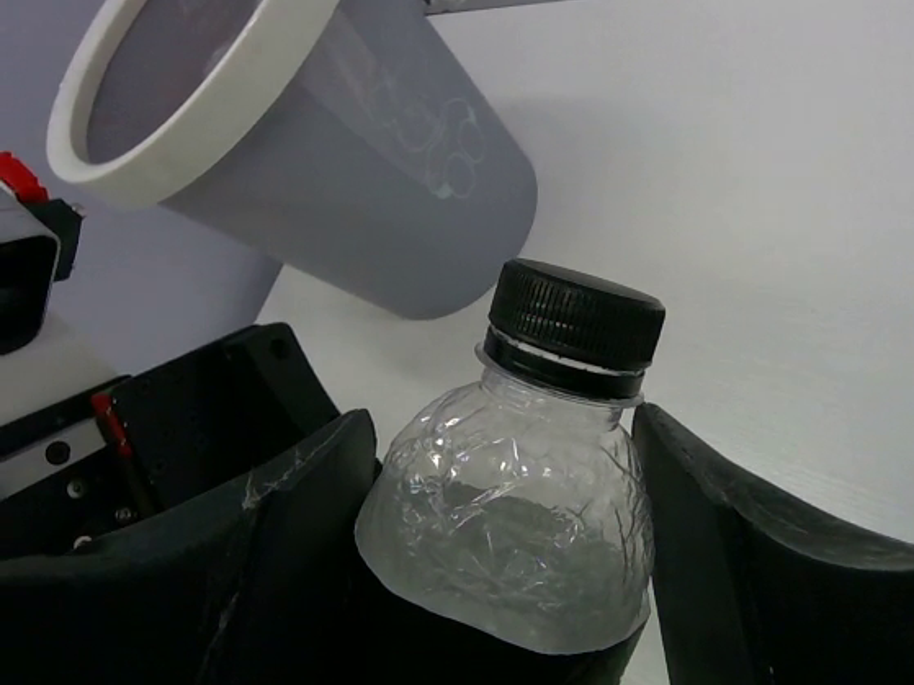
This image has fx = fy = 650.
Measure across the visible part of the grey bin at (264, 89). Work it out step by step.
True size ≈ 34.1 cm
Edge pixels: (96, 17), (535, 187)
Size in pixels = √((535 − 96)² + (187 − 17)²) = 471 px
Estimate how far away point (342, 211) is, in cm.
41.1
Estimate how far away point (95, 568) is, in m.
0.06
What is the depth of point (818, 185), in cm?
42.4
